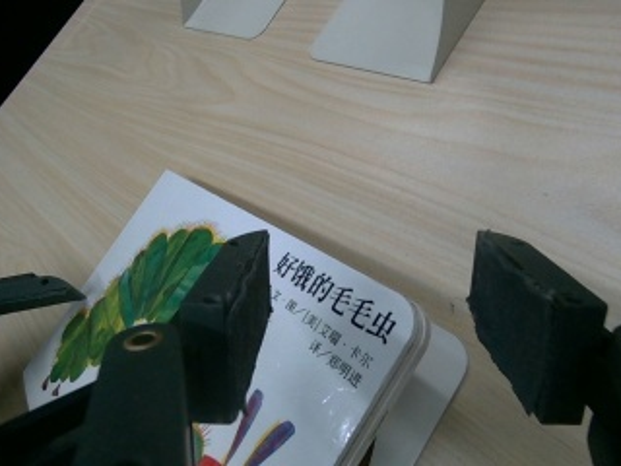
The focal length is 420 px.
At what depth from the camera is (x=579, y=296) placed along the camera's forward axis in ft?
0.217

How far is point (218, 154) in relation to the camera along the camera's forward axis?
0.248 m

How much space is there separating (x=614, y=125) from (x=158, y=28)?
328 mm

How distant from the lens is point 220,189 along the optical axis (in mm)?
235

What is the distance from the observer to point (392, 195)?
0.182 meters

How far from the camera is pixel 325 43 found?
0.240 metres

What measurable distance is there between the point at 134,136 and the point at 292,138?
133mm

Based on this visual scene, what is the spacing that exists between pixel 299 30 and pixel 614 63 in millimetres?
170

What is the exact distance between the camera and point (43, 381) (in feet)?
0.742

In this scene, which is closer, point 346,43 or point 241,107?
point 346,43

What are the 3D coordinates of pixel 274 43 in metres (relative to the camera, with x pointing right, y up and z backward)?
(-0.022, 0.118, -0.264)

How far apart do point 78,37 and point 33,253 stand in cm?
23.1

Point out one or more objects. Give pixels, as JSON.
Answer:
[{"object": "cover", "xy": [313, 329]}]

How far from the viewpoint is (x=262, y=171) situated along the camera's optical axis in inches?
8.84

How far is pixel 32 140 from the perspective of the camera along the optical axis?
36.7cm

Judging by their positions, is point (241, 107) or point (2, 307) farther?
point (241, 107)

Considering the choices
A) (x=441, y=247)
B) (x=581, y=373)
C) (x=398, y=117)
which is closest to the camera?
(x=581, y=373)

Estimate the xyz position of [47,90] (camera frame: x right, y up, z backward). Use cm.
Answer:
(-23.9, 13.0, -39.6)
